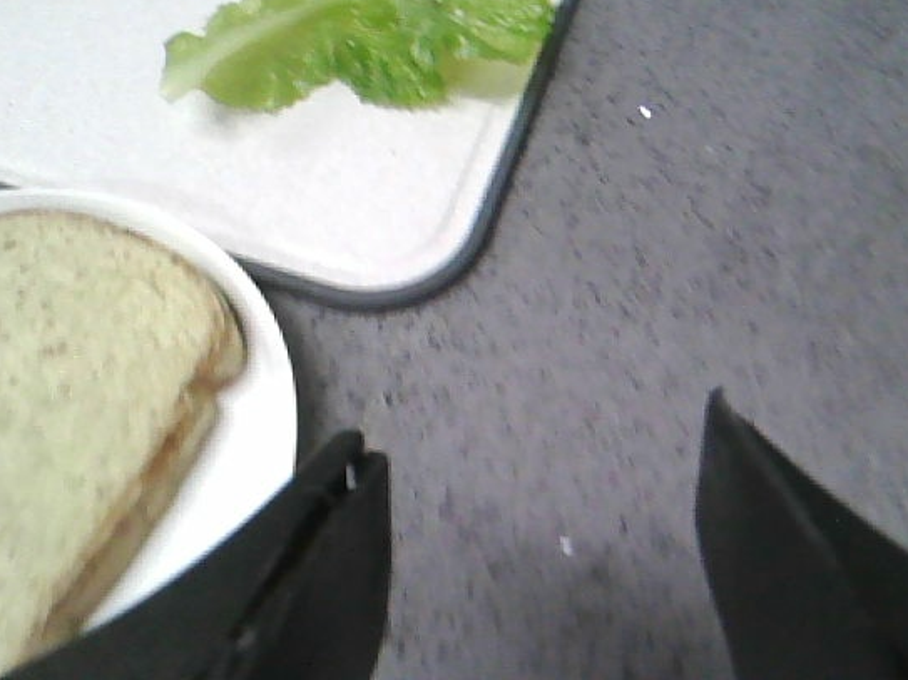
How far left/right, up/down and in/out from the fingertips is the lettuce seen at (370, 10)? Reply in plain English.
Go 0.068 m left, 0.048 m up and 0.255 m forward.
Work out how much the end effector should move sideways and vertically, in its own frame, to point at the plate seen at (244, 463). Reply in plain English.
The sideways and vertical offset from the gripper's axis to the plate seen at (244, 463) is 0.086 m left and 0.071 m down.
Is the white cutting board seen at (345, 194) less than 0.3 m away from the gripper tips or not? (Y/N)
Y
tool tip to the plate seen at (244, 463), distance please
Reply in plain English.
About 0.156 m straight-line.
